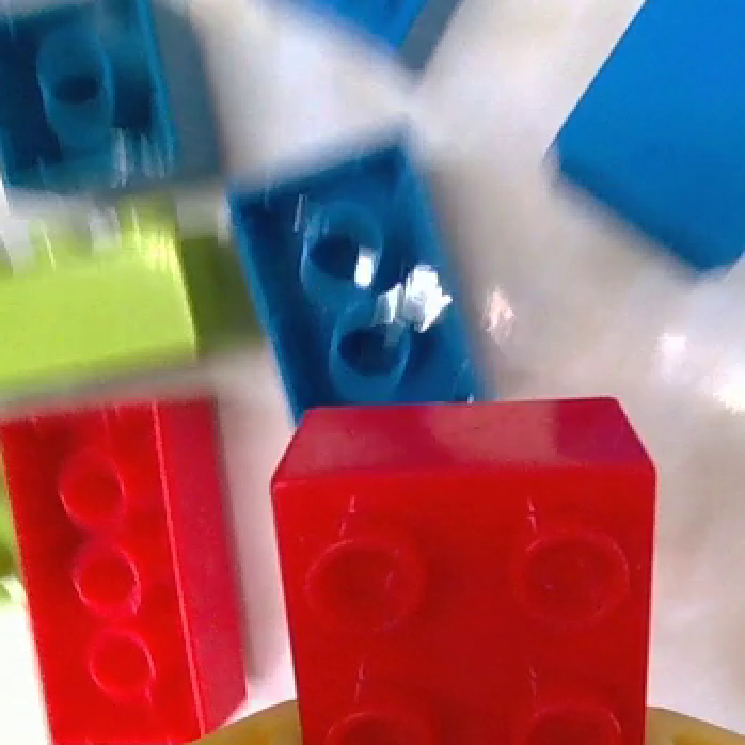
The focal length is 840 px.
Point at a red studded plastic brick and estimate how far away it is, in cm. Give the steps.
Pixel: (464, 545)
Edges: (295, 669), (645, 669)
Span in pixels = 645 − 295 = 350 px
Physical span ≈ 3.0 cm
Depth = focal length × physical span ÷ span in pixels = 840 × 3.0 ÷ 350 = 7.2 cm
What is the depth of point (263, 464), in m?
0.166
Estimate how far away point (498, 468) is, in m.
0.067
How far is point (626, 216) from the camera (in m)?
0.125
